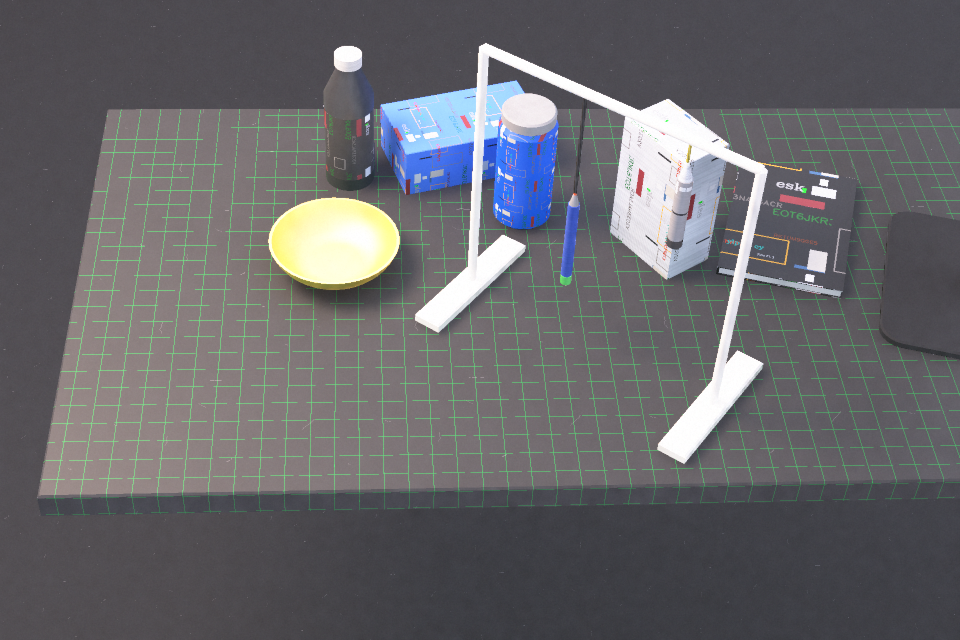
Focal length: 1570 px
Query: Which one is farther, camera-wise: the marker located at column 680, row 208 or the jar located at column 525, row 161?
a. the jar
b. the marker
Result: a
Query: Measure the straight-line distance from the marker located at column 680, row 208 to the box located at column 441, row 137.
a. 0.7 meters
b. 0.4 meters
Result: b
Query: Pick the farther one: the surface at column 10, row 211 or the box located at column 441, row 137.
a. the surface at column 10, row 211
b. the box located at column 441, row 137
Result: a
Query: Determine whether the surface at column 642, row 117 or the surface at column 339, row 253 is closer to the camera.
a. the surface at column 339, row 253
b. the surface at column 642, row 117
Result: b
Query: Estimate depth: the surface at column 753, row 274.
a. 0.4 meters
b. 1.7 meters
c. 0.2 meters
d. 0.8 meters
Result: b
Query: What is the distance between the camera and the surface at column 403, row 166?
a. 1.0 meters
b. 1.8 meters
Result: b
